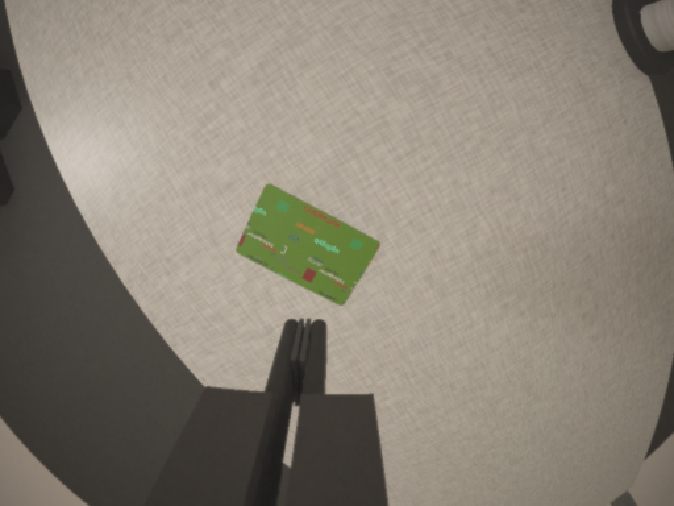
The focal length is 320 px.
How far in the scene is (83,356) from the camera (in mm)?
1339

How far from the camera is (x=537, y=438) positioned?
283 mm

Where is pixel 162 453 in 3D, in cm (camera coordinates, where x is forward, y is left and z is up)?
(156.6, 111.5, -133.6)

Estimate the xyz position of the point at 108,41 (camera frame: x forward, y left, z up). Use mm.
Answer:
(162, 177, 165)

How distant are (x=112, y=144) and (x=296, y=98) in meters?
0.146

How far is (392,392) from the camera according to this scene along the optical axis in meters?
0.251

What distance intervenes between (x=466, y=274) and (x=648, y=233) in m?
0.220

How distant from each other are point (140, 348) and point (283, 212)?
1.513 meters

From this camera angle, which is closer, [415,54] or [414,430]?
[415,54]

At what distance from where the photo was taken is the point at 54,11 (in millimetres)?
144

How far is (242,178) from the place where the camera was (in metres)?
0.198

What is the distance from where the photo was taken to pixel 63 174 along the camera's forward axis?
19.3 centimetres

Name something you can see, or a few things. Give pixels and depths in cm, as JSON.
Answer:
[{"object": "card", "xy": [306, 245], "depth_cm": 21.1}]

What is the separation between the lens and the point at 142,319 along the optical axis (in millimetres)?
1243

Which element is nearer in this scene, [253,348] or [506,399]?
[253,348]

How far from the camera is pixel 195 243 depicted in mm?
211

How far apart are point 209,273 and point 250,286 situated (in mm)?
32
